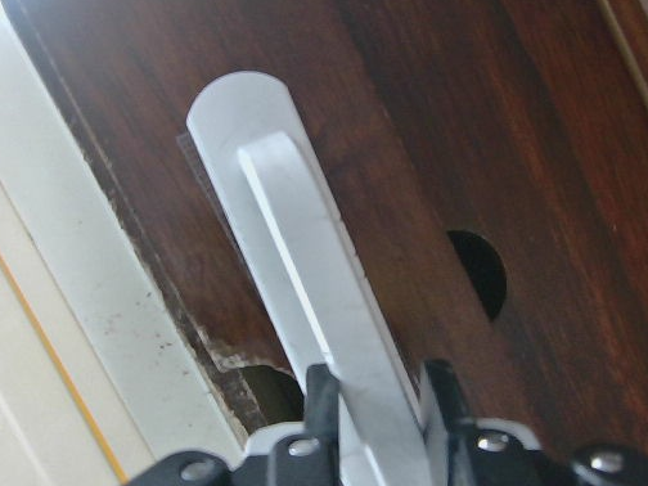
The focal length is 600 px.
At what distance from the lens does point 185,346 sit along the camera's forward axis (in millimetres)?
208

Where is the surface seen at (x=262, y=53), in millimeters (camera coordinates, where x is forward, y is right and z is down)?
(199, -20, -63)

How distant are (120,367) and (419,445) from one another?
0.356ft

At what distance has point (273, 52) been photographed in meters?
0.20

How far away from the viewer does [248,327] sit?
0.20 metres

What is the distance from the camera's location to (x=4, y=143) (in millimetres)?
204

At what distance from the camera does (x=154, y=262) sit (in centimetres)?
20.1

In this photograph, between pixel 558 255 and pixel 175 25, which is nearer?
pixel 175 25

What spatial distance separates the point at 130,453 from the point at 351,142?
5.11 inches

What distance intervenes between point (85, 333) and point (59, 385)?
2.0cm

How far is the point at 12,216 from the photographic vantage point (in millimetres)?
205

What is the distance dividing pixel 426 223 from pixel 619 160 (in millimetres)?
83

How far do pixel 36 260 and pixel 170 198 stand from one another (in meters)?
0.05

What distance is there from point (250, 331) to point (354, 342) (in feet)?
0.20

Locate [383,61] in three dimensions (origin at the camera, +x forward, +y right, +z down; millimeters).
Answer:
(212, 21, -64)

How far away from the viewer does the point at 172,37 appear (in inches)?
7.78

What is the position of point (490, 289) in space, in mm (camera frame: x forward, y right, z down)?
(219, 61, 17)

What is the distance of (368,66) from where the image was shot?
8.33 inches

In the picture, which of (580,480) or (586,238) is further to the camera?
(586,238)

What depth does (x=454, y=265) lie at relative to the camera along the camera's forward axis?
0.20 metres

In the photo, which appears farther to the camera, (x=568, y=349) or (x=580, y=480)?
(x=568, y=349)

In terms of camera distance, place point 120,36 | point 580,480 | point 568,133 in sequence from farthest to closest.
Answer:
1. point 568,133
2. point 120,36
3. point 580,480

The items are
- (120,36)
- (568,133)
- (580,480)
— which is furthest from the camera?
(568,133)
